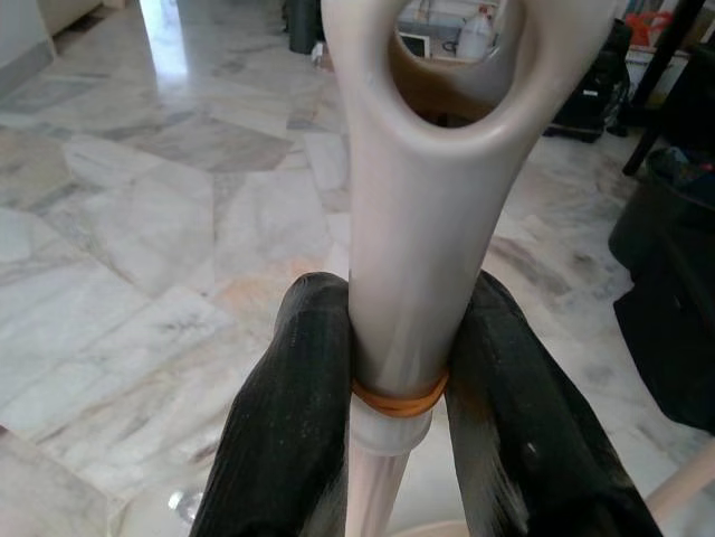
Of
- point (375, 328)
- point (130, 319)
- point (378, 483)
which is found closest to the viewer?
point (375, 328)

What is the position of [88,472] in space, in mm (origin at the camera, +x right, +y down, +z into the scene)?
(-452, 340, 762)

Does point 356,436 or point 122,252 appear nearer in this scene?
point 356,436

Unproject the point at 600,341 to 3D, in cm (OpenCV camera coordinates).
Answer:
(57.9, 17.4, 108.5)

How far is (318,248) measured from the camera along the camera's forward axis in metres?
1.19

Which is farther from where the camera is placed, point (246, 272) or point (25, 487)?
point (246, 272)

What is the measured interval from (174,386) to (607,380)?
0.92 metres

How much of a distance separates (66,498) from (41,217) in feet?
2.44

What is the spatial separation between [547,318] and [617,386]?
0.687ft

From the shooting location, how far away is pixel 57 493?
738mm

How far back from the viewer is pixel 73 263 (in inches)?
42.00

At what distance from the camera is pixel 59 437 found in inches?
31.29

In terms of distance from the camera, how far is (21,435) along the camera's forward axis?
79.2cm

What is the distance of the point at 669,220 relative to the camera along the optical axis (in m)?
1.14

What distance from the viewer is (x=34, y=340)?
91.6 cm

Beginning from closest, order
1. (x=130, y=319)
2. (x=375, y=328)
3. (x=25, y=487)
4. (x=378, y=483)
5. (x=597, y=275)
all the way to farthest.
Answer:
1. (x=375, y=328)
2. (x=378, y=483)
3. (x=25, y=487)
4. (x=130, y=319)
5. (x=597, y=275)

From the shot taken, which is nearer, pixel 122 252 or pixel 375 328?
pixel 375 328

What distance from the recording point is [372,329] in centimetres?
7.7

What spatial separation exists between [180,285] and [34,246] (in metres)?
0.38

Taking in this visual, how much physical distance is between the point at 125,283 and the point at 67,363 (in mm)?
216

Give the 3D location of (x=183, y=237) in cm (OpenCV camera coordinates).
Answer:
(-45.1, -8.1, 116.9)

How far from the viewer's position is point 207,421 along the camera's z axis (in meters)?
0.84

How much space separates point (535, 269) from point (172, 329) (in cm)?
93.0
